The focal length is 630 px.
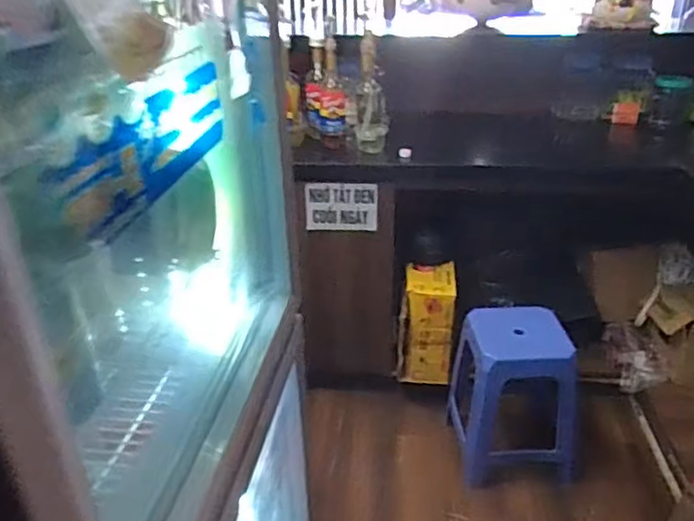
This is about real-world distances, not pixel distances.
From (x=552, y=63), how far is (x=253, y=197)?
5.223 feet

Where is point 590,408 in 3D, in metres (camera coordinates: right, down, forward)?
(0.802, 0.487, 2.073)

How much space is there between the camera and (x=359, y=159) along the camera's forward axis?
1.964 meters

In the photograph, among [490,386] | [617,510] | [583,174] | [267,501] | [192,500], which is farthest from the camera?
[583,174]

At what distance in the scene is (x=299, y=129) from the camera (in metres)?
1.934

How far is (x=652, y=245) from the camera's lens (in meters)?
2.178

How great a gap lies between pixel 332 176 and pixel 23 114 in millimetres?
1747

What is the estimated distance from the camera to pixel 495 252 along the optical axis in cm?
238.3

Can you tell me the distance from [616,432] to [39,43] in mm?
2104

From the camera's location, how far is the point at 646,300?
6.829 feet

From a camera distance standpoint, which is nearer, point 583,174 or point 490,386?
point 490,386

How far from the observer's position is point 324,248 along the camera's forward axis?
2209mm

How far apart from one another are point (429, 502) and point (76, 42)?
1.658 metres

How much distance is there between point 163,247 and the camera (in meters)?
0.801

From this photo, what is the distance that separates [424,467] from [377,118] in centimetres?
103.3

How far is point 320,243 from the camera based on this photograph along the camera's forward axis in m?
2.205

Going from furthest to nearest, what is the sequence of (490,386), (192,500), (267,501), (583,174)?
(583,174) → (490,386) → (267,501) → (192,500)

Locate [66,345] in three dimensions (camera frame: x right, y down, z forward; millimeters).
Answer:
(-223, 67, 502)

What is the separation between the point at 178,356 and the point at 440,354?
115.8 centimetres

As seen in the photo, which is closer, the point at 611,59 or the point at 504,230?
the point at 611,59

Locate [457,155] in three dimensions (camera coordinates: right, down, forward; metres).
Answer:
(0.402, -0.381, 2.293)

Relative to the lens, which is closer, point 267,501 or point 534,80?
point 267,501

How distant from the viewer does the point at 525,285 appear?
7.812 feet
